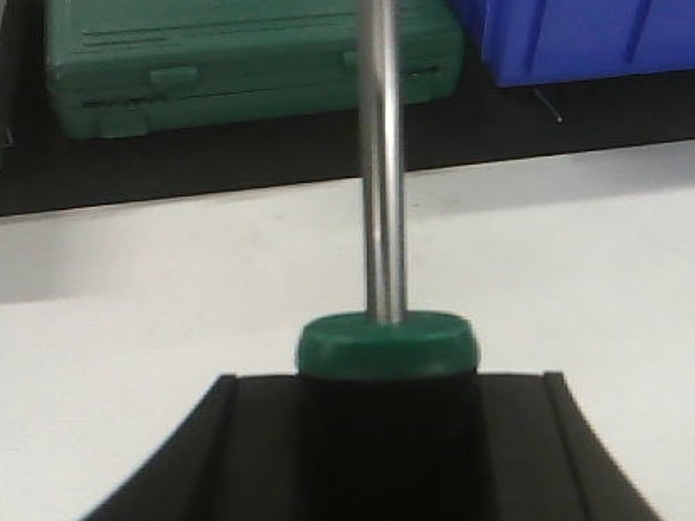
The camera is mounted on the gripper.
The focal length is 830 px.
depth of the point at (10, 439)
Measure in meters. About 0.537 meters
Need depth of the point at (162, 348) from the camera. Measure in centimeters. About 59.0 centimeters
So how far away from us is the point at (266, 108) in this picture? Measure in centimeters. About 70.6 centimeters
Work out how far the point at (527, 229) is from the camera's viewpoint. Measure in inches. About 26.9 inches
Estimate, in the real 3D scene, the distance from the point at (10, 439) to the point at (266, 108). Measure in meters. About 0.325 meters
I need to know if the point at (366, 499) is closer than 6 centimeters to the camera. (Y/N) N
